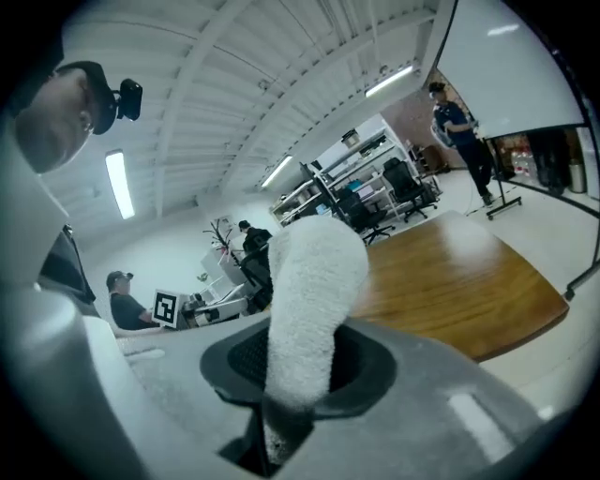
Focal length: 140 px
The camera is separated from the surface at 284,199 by 4.00 metres.
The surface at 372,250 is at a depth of 0.63 metres.
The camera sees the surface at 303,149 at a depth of 3.43 metres.
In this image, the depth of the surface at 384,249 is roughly 0.56 metres.
